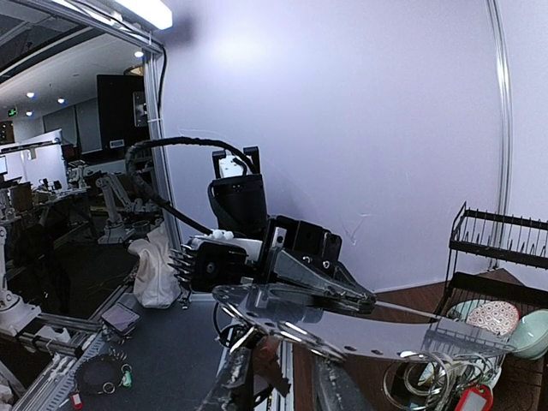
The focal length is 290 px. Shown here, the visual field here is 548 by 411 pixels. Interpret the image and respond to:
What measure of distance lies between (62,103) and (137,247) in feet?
17.236

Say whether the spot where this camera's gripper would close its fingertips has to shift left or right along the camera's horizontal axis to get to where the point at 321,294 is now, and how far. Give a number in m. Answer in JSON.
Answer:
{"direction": "right", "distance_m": 0.027}

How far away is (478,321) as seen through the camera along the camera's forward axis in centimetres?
47.8

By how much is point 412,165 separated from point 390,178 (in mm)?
73

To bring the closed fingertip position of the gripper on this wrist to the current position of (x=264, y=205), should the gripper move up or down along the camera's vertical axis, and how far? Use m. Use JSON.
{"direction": "up", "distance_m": 0.053}

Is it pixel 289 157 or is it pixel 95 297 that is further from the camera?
pixel 95 297

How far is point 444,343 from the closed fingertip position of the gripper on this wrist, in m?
0.069

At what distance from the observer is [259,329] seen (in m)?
0.090

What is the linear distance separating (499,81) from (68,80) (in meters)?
5.095

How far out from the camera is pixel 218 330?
2.176ft

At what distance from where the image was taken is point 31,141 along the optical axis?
111.02 inches

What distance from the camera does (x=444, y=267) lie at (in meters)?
0.814

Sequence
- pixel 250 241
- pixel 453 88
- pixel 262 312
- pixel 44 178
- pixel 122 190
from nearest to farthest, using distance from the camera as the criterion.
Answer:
pixel 262 312 → pixel 250 241 → pixel 453 88 → pixel 122 190 → pixel 44 178

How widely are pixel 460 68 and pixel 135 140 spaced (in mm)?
985

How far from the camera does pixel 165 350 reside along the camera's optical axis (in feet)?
1.941

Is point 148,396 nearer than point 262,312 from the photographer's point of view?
No

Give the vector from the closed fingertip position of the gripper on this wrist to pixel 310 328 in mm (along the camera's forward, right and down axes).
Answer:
(5, 10, -10)

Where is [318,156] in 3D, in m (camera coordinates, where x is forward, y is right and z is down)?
(0.740, 0.104, -0.121)

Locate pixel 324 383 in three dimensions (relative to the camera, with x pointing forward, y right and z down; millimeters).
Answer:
(71, 13, 51)

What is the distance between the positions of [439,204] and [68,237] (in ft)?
13.956

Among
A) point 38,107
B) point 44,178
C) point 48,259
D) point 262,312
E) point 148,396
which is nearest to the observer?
point 262,312

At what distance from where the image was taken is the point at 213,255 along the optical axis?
18.3 centimetres

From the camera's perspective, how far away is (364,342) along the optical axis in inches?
3.59

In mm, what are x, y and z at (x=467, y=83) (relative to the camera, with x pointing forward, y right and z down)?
(665, 547, -344)

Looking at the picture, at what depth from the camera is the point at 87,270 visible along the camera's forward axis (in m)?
2.622

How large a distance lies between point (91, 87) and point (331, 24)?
16.287 ft

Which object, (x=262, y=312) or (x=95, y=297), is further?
(x=95, y=297)
